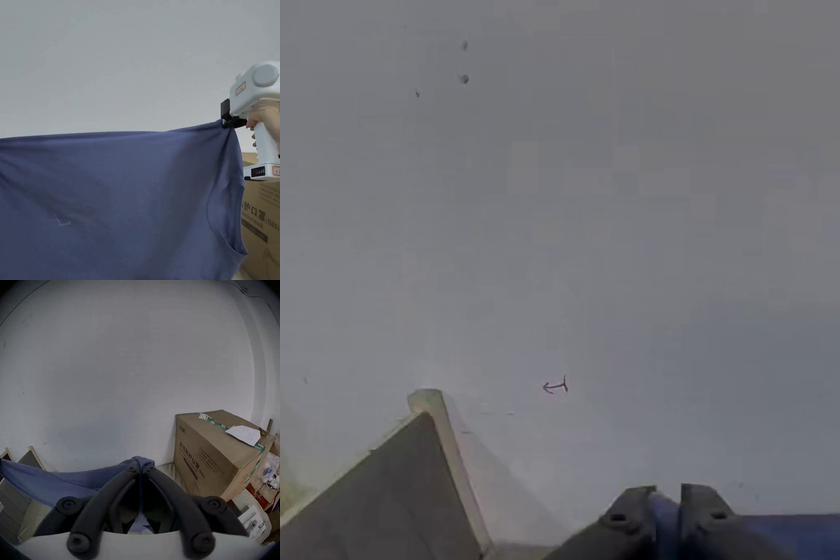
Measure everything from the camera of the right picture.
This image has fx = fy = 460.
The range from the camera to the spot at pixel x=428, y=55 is 75.5 cm.
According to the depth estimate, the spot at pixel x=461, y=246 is 81.0 cm from the camera.
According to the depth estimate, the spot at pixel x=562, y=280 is 75.2 cm from the camera.
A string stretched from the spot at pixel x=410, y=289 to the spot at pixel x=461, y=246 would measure 15.3 cm.
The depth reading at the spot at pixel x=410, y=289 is 87.6 cm.
